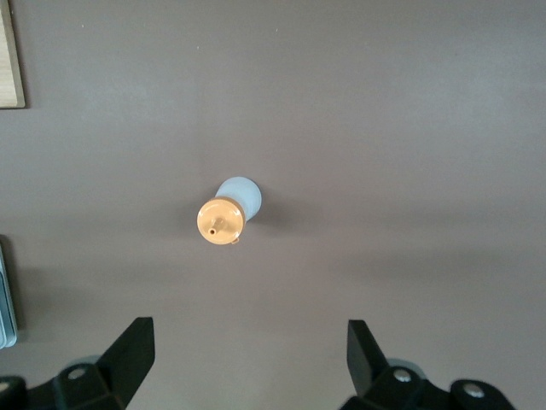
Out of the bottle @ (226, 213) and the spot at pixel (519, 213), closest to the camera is the bottle @ (226, 213).
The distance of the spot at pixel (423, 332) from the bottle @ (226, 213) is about 41.8 cm.
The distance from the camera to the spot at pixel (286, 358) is 58.1 cm.
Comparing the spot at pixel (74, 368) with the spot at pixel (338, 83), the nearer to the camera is the spot at pixel (74, 368).
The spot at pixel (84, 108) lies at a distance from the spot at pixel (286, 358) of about 53.3 cm.
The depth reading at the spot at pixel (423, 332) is 56.1 cm.
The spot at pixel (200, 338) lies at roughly 58.1 cm from the camera.
